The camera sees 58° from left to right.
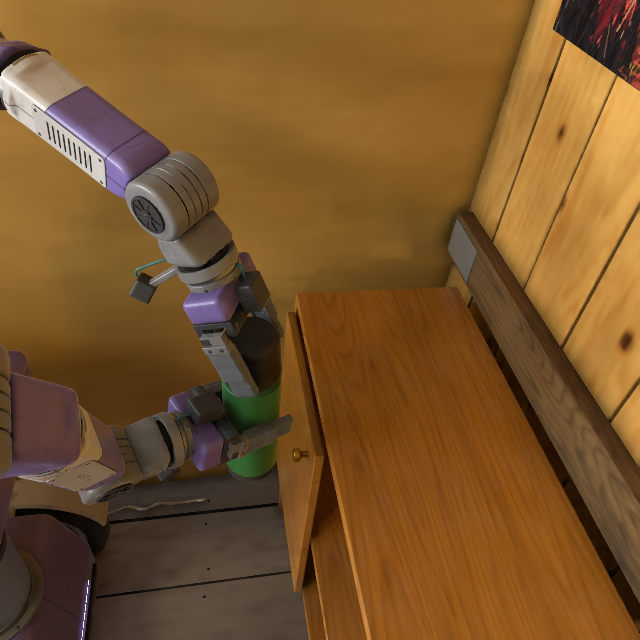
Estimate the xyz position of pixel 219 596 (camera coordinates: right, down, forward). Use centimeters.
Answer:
(-26.0, 71.6, 148.5)

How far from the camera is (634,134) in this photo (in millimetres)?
752

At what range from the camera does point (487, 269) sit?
109.3cm

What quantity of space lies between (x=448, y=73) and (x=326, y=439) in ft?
2.19

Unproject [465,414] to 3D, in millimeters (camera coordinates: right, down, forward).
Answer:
(240, 156, 945)

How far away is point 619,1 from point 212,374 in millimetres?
1097

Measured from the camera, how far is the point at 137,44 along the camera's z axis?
0.88m

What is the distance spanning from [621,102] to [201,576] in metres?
1.42

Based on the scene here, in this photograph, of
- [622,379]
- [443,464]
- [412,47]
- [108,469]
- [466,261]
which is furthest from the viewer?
[466,261]

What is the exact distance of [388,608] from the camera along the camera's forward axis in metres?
0.71

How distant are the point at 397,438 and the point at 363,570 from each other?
0.718 ft

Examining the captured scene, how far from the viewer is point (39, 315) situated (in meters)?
1.19

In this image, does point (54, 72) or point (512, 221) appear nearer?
point (54, 72)

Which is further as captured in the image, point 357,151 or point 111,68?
point 357,151

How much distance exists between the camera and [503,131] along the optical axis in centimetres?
107.9

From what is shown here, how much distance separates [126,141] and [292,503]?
33.71 inches

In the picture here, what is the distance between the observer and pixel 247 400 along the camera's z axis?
70.6 cm

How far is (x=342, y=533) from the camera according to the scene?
3.651ft

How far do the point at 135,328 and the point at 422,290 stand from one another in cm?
63.0

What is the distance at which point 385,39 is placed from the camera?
3.116 ft

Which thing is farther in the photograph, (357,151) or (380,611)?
(357,151)

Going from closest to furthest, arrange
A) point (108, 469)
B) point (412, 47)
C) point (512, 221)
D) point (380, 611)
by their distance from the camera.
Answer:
1. point (108, 469)
2. point (380, 611)
3. point (412, 47)
4. point (512, 221)

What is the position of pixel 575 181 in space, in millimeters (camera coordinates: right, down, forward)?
(390, -212, 876)
